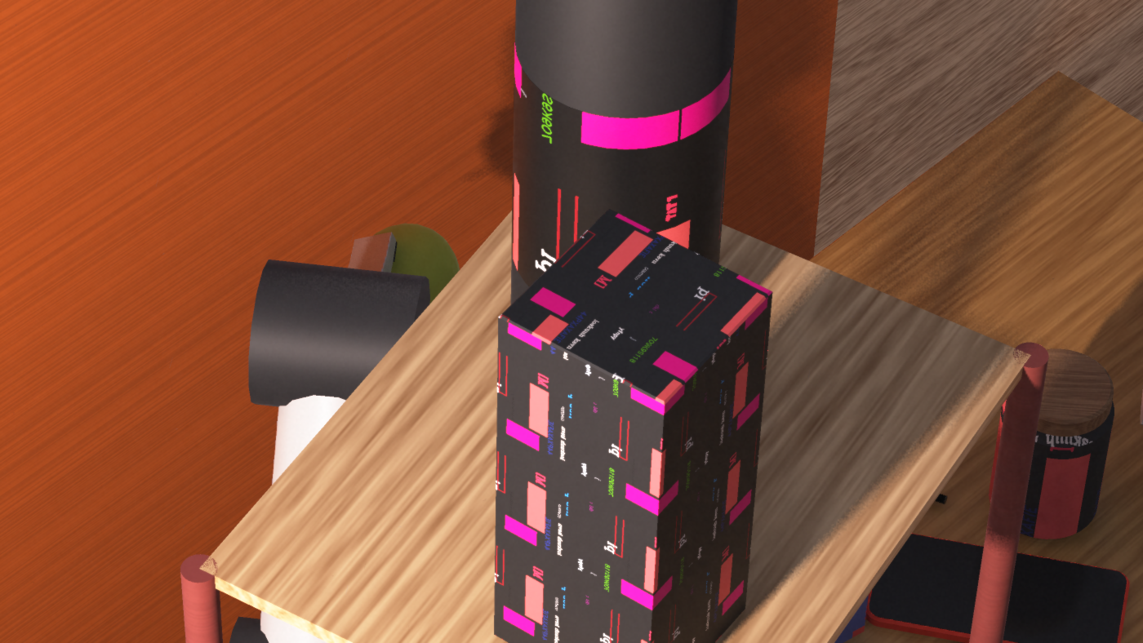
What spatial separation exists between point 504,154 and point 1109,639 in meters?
0.55

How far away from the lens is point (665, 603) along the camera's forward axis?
58.00 inches

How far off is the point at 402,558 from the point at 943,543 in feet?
2.84

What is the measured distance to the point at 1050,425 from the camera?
2.32 metres

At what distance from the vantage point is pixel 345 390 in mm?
2043

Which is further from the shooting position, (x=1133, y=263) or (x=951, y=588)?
(x=1133, y=263)

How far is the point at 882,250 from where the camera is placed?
2569 millimetres

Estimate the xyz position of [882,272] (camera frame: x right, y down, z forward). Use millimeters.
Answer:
(204, -33, 2555)

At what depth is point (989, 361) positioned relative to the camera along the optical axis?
165.2 cm

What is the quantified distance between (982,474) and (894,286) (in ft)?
0.56

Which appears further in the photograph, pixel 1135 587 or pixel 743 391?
pixel 1135 587

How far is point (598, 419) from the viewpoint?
1411mm

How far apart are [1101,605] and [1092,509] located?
2.74 inches

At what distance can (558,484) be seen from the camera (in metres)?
1.45

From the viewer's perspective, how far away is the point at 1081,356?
235.3 cm

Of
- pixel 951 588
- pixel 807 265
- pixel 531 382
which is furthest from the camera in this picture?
pixel 951 588

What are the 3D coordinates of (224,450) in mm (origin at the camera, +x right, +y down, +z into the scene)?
(-228, 84, 2543)
